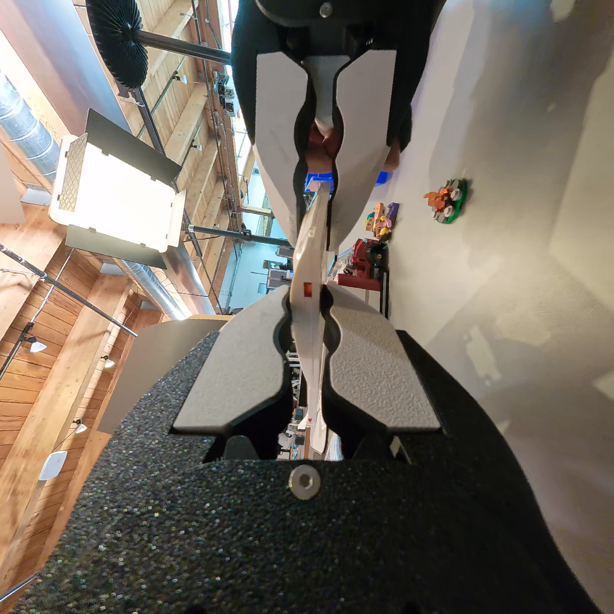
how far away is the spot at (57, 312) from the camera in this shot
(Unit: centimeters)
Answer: 295.1 cm, roughly.
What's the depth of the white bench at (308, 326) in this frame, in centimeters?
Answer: 11.8 cm or so.
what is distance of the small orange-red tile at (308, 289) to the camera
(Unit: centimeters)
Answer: Looks like 10.7 cm.
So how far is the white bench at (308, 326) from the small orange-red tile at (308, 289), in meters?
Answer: About 0.020 m, straight-line.
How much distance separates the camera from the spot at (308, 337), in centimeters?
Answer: About 12.2 cm.
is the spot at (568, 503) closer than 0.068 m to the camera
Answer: No.
